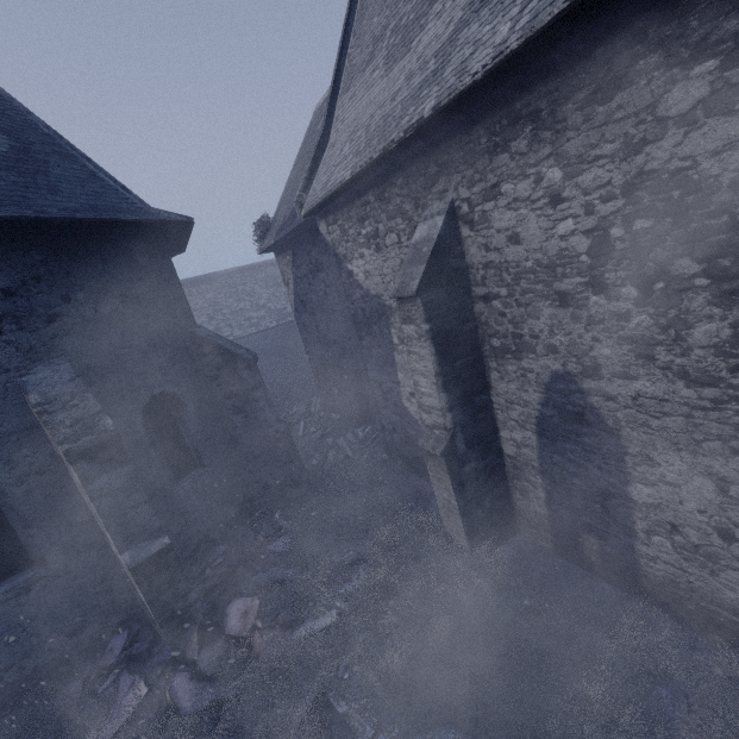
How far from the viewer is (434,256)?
5.46 m

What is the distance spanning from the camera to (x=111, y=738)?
17.0ft

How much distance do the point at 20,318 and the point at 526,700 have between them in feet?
27.5

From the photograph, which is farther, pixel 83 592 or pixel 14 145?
pixel 14 145

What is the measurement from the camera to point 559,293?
463 cm

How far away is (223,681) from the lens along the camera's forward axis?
546 cm

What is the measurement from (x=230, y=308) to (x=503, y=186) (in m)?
33.3

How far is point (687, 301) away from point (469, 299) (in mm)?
2777

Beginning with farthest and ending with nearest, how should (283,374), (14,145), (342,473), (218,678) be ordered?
(283,374) → (342,473) → (14,145) → (218,678)

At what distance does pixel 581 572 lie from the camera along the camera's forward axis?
5.89m

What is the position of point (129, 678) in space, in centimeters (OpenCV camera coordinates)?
(-362, 466, 578)

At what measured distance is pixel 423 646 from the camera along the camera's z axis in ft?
17.4

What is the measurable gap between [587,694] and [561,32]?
22.3 feet

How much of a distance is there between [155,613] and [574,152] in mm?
8189

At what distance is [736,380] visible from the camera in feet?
11.3

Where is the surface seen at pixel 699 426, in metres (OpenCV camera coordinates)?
(3.35, 0.58, 3.85)

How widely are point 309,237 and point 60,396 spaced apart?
26.2 feet

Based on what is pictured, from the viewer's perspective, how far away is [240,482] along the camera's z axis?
9164mm

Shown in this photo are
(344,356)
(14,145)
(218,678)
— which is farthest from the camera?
(344,356)

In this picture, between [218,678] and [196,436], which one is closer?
[218,678]

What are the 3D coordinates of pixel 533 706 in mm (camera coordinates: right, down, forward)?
(1798, 3681, 4156)

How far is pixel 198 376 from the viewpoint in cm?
849

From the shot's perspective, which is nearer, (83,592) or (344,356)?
(83,592)
